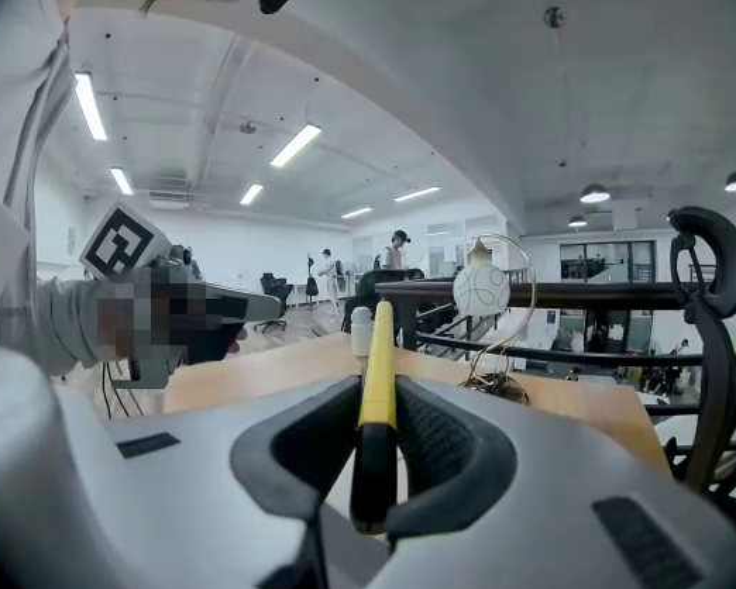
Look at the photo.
Length of the straight line joining pixel (473, 323) and pixel (411, 97), in meters? No need to be exact.
=> Approx. 2.0 m
Can you measure pixel (419, 104) to pixel (298, 148), in meters? No need to be exact.
=> Approx. 2.0 m
If I'm looking through this camera, how far away is pixel (419, 104), in meters? No need to be exact.
=> Approx. 1.1 m
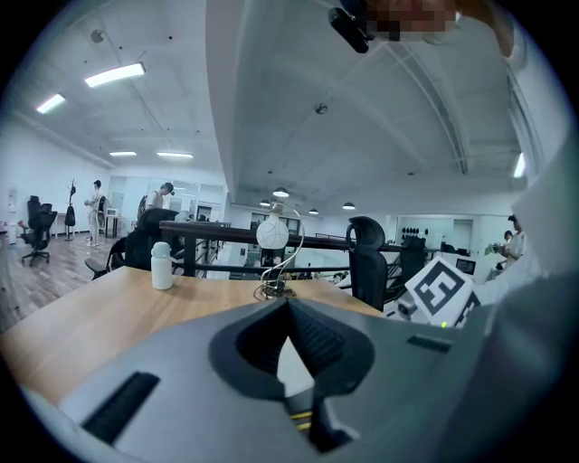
Length of the straight line joining pixel (179, 136) and pixel (384, 127), in meters? No need to be exact.
=> Approx. 5.3 m
Can you measure pixel (313, 121) to pixel (414, 208), in meters? No need to be exact.
=> Approx. 4.8 m
If I'm looking through this camera, how far away is pixel (319, 136), in meters? No need to be exact.
=> Approx. 2.8 m
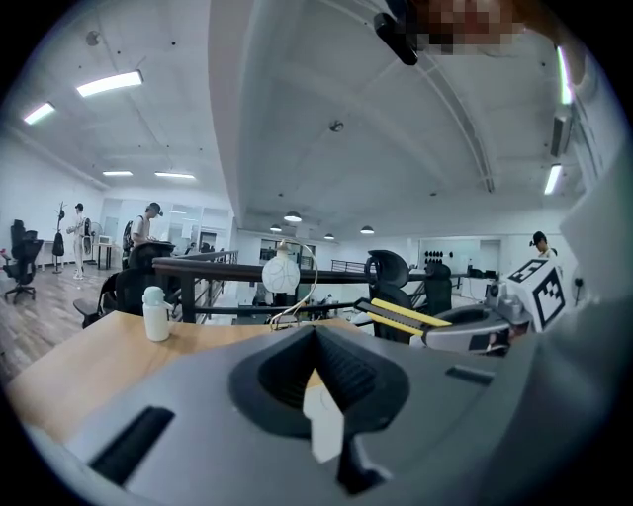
Length of the straight line joining pixel (364, 135) and pixel (442, 194), in meters? No need to be exact.
=> Approx. 3.2 m
Can you measure pixel (420, 322) to pixel (272, 162), in meters? No need to be exact.
=> Approx. 3.9 m
If I'm looking through this camera, how far away is pixel (380, 326), in meters? No need to be exact.
=> Approx. 0.8 m
